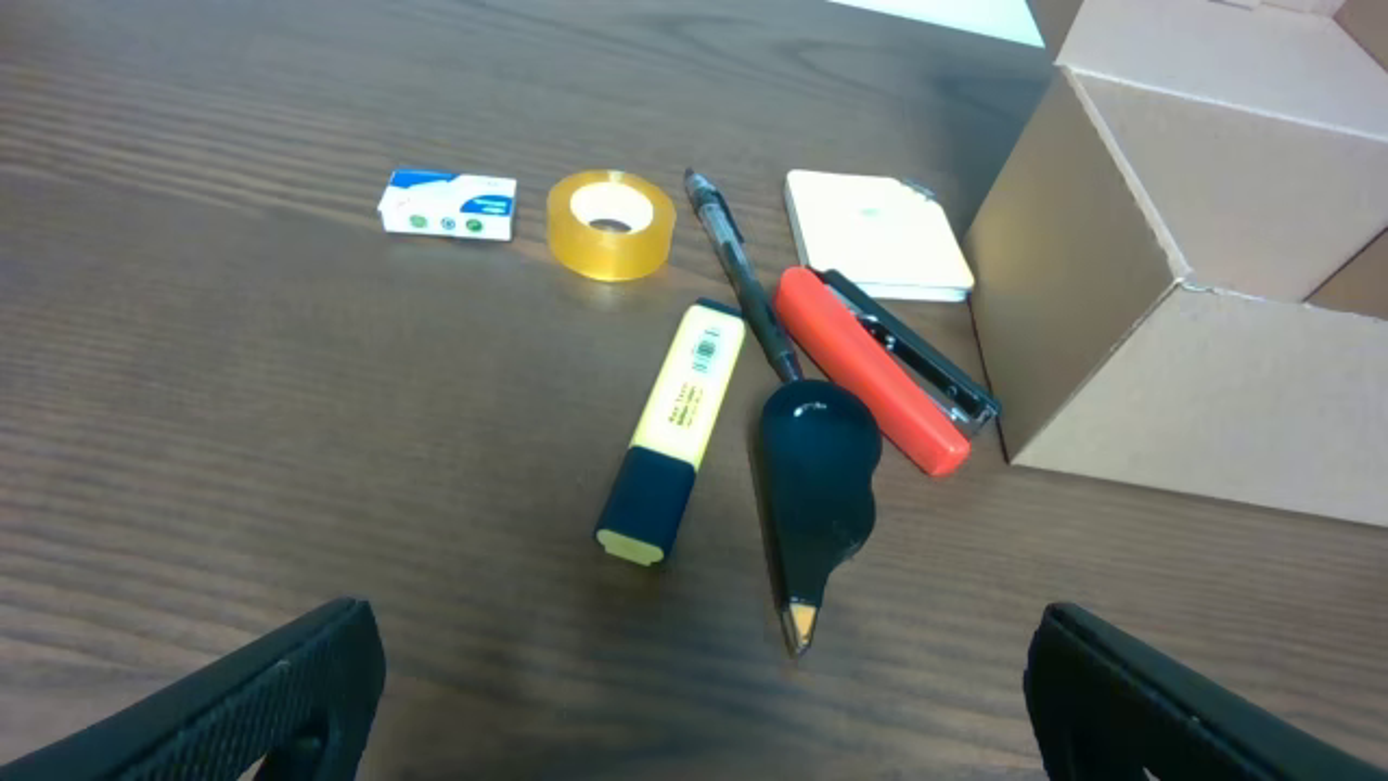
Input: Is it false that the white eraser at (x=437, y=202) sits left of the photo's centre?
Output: No
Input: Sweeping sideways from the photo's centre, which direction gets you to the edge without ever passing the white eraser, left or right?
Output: Right
